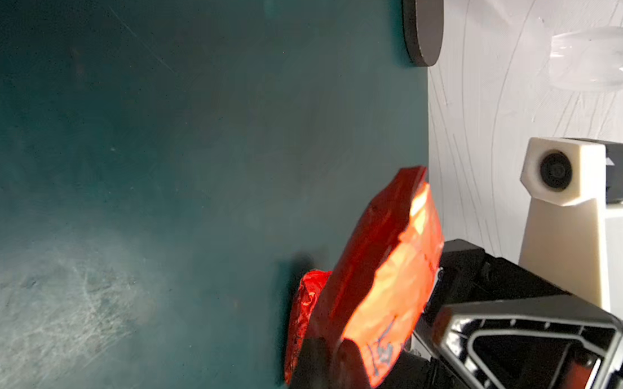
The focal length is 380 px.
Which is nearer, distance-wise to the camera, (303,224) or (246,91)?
(246,91)

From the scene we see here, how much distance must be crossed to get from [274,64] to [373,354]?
0.714ft

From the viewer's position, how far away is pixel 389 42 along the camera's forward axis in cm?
43.2

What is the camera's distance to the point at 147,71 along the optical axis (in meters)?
0.196

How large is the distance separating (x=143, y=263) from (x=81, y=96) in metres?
0.085

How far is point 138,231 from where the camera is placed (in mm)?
206

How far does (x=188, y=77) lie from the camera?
0.709ft

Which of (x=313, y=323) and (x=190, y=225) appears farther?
(x=190, y=225)

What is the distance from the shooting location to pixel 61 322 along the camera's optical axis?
0.597ft

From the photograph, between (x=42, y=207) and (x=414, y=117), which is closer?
(x=42, y=207)

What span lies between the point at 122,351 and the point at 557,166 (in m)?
0.244

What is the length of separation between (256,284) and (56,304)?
5.19 inches

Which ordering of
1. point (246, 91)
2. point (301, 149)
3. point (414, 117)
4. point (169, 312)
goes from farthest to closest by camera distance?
1. point (414, 117)
2. point (301, 149)
3. point (246, 91)
4. point (169, 312)

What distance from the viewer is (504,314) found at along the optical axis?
0.534 feet

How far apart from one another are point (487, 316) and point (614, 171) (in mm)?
109

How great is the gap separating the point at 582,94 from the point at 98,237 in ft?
1.999

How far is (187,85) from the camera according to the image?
216 millimetres

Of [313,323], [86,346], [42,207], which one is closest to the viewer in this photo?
[313,323]

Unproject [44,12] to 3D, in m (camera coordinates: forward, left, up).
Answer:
(0.156, 0.110, 0.071)

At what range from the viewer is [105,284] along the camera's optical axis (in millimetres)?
196

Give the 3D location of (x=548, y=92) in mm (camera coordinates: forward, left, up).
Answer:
(533, -353, 143)

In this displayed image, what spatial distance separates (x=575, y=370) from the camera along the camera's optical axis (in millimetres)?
170

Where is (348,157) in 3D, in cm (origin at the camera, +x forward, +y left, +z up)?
(38.1, -3.8, 3.7)
